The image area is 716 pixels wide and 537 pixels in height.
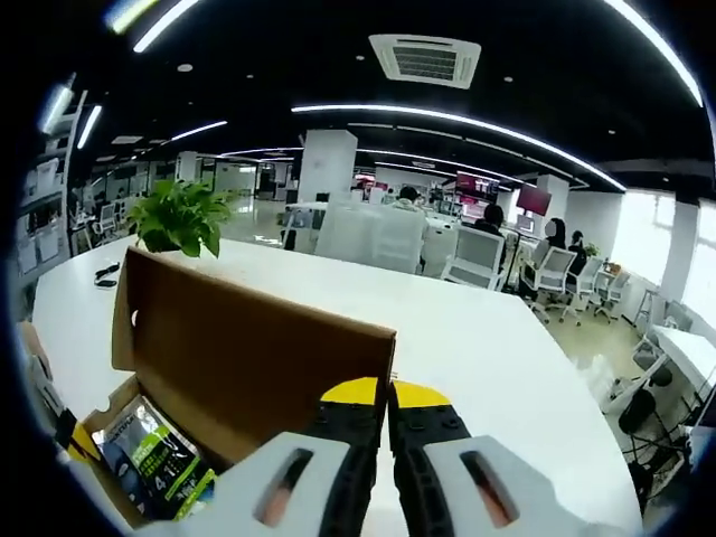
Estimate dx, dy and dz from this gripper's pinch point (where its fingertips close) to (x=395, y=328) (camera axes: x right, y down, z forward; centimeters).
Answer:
(3.3, 8.0, 43.1)

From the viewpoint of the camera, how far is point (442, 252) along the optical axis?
9.086ft

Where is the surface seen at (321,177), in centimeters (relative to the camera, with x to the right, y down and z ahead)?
(-129.3, -222.3, 507.9)

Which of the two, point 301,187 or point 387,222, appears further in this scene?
point 301,187

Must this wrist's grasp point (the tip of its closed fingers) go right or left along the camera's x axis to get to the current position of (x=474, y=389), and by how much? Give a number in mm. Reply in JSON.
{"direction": "right", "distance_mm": 173}

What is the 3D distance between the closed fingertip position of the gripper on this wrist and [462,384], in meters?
0.342

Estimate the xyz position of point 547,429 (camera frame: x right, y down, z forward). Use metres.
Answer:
(0.307, 0.282, 0.267)

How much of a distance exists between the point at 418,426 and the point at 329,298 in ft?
1.978

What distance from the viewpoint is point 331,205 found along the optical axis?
104.9 cm

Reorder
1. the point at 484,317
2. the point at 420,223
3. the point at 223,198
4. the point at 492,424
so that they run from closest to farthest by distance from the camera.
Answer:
the point at 492,424 → the point at 223,198 → the point at 484,317 → the point at 420,223

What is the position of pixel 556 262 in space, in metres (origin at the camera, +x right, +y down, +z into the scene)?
(2.024, -0.115, 2.092)

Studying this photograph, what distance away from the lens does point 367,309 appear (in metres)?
0.625

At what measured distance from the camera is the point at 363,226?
1036 millimetres

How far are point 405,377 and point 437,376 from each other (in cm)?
6.5

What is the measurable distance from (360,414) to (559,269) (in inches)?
116.39

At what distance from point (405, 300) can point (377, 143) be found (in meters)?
5.220

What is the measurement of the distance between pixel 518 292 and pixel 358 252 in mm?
2588

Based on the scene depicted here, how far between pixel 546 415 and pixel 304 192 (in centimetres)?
563.1

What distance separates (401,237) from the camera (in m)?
1.010

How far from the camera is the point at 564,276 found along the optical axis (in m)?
2.130

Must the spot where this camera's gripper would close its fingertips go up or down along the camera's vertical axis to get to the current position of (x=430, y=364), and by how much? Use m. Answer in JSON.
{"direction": "down", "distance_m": 0.130}

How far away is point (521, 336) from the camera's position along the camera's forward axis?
1.897ft

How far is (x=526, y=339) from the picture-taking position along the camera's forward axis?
0.562 metres

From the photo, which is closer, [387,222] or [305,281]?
[305,281]

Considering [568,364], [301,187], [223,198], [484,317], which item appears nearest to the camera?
[568,364]

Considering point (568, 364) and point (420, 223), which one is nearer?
point (568, 364)

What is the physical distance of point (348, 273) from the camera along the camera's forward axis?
854 millimetres
